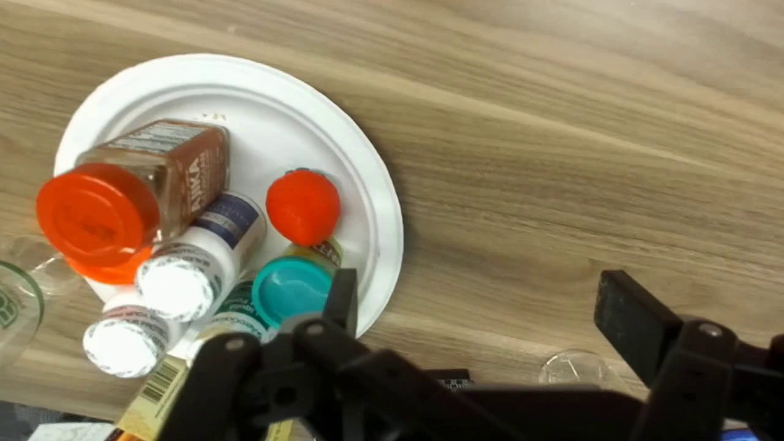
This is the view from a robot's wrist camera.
Judging by the image, how wide do you think the white bottle at (192, 270) is (m)? Digits only.

0.037

I need to know which of the teal-lidded pot at (292, 283) and the white bottle at (192, 270) is farther from the camera.

teal-lidded pot

Can you estimate how far the white bottle at (192, 270) is from the teal-lidded pot at (292, 283) (m)? Digits only.

0.055

What's the physical length of the white bottle at (192, 270) (m)? Digits only.

0.088

